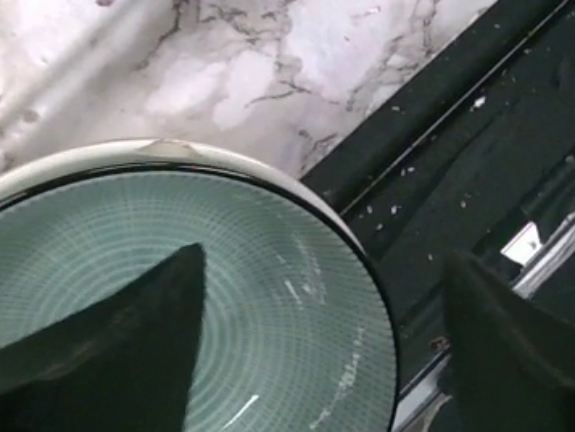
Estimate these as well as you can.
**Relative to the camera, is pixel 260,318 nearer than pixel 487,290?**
No.

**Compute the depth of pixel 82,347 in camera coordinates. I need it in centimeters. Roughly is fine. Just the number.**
9

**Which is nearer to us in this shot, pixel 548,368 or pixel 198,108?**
pixel 548,368

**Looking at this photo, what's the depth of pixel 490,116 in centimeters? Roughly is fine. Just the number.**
22

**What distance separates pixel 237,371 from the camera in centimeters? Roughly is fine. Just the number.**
20

